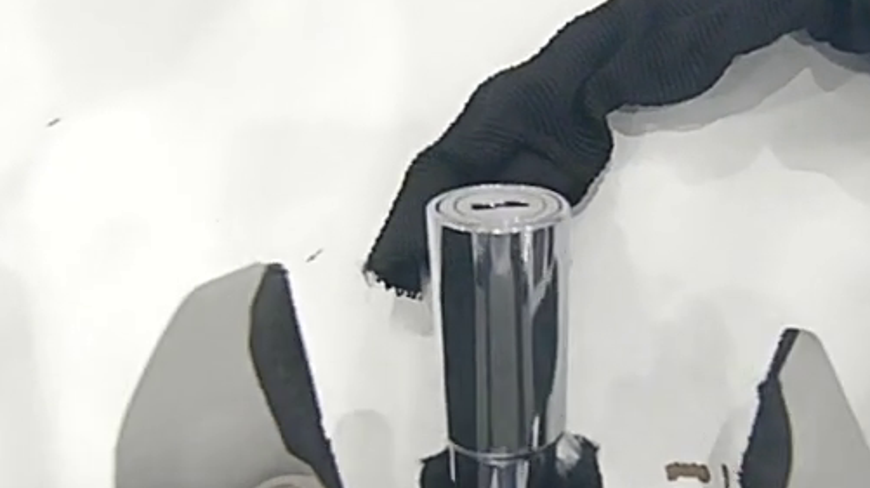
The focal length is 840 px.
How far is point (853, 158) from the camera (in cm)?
17.6
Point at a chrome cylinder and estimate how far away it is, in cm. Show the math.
Position in the image: (497, 240)
Edge pixels: (441, 356), (564, 353)
Size in the image = √((564 - 441)² + (356 - 353)²) = 123 px
True size ≈ 1.6 cm
Depth = focal length · true size / size in the image = 840 · 1.6 / 123 = 10.9 cm
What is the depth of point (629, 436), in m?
0.160
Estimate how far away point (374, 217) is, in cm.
18.1
